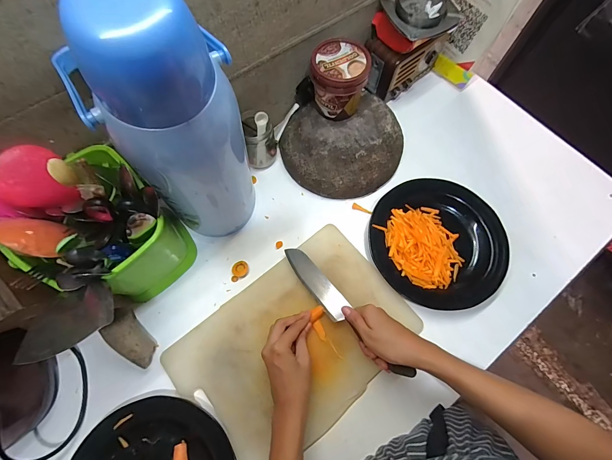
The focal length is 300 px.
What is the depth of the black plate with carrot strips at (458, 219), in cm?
51.3
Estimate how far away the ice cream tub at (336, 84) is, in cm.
52.6
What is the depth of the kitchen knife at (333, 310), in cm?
46.1
